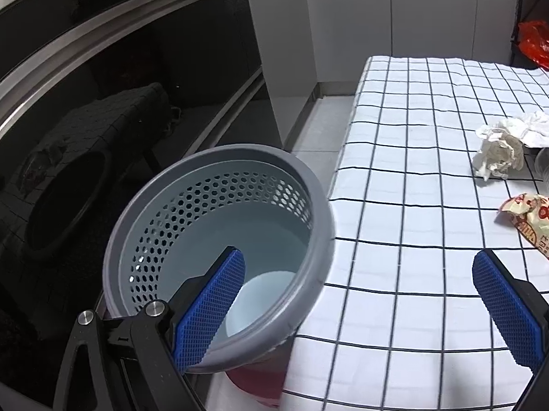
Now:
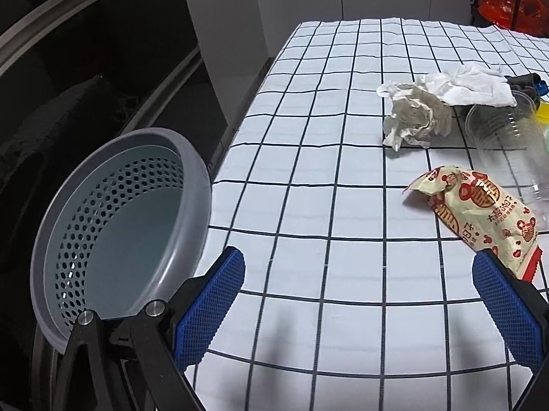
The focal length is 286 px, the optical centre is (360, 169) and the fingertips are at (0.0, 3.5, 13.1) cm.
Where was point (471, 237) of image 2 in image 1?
[545, 246]
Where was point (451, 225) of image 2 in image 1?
[530, 238]
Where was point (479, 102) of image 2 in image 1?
out of view
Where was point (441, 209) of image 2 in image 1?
[523, 226]
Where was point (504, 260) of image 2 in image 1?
out of view
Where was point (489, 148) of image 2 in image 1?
out of view
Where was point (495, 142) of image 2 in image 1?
out of view
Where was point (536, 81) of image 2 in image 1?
out of view
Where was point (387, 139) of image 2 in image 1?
[480, 171]
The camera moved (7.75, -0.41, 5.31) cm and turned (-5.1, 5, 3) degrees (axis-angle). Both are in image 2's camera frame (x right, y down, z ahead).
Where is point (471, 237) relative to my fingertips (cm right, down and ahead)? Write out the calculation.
In image 1: (545, 246)
Lens distortion: too large to triangulate
Estimated depth: about 18.1 cm
Right of the camera: about 7.6 cm
Down from the camera: about 4.6 cm
Offset = (right, down, depth) - fingertips = (7.6, 4.6, 18.1) - (0.0, 3.5, 13.1) = (7.6, 1.1, 5.0) cm
Between the fingers? no
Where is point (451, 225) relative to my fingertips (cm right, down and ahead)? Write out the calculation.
In image 1: (530, 238)
Lens distortion: too large to triangulate
Estimated depth: about 19.1 cm
Right of the camera: about 6.4 cm
Down from the camera: about 3.9 cm
Offset = (right, down, depth) - fingertips = (6.4, 3.9, 19.1) - (0.0, 3.5, 13.1) = (6.4, 0.4, 6.0) cm
Between the fingers? no
